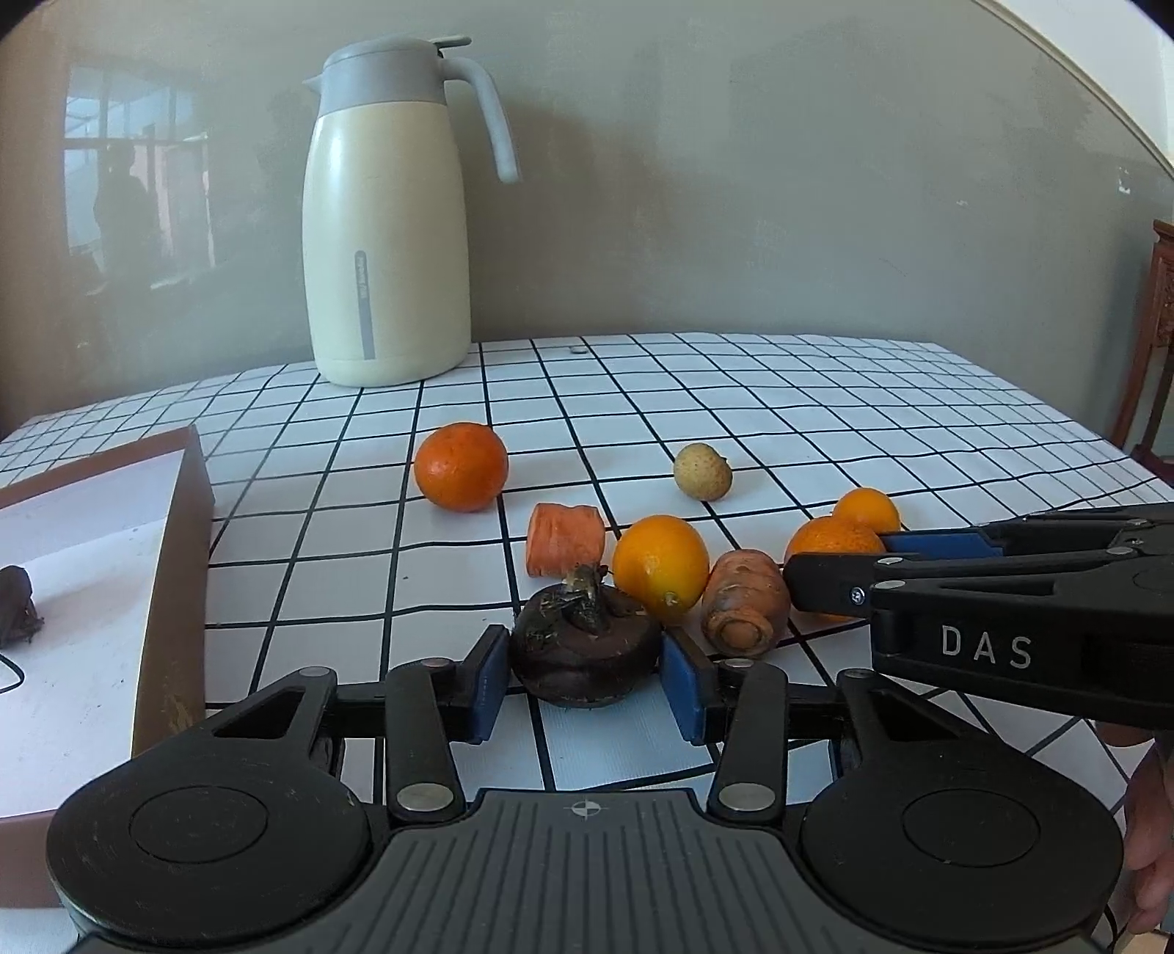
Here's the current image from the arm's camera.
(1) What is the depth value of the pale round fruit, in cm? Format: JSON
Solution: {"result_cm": 24.9}
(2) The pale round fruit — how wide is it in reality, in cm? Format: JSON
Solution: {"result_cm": 2.9}
